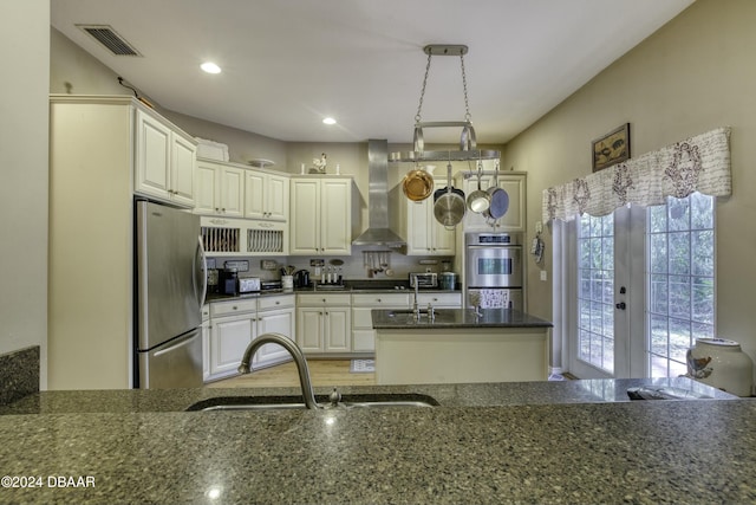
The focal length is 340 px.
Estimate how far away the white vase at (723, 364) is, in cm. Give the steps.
Edge pixels: (686, 352), (753, 379)
Actual size: about 36.3 cm
Size in the image = sqrt((753 - 686)^2 + (379 - 352)^2) = 72 px
Depth = focal length * actual size / size in the image = 340 * 36.3 / 72 = 171.4 cm
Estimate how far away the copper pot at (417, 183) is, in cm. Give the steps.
Edge pixels: (417, 168), (417, 203)
Actual size: about 24.9 cm
Size in the image = 203 - 168 = 35 px
Depth = focal length * actual size / size in the image = 340 * 24.9 / 35 = 241.9 cm
